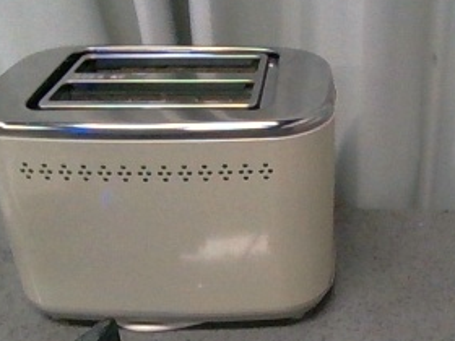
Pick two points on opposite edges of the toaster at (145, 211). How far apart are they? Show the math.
Real size ~ 22.6 cm
Endpoints: (145, 46), (145, 330)
Size in the image = 330 - 46 = 284 px
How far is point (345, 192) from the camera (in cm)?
67.9
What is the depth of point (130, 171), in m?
0.423
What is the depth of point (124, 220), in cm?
44.3
